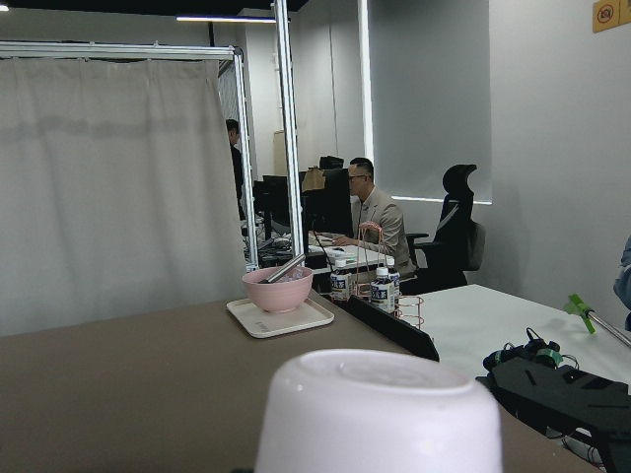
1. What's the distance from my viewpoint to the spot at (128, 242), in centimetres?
185.3 cm.
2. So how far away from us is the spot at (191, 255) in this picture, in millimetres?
1953 mm.
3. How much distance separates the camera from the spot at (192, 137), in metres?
1.947 m.
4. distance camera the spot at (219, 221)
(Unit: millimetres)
2005 mm.
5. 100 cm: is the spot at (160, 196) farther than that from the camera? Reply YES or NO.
YES.
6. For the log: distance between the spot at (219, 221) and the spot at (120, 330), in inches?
34.4 in.
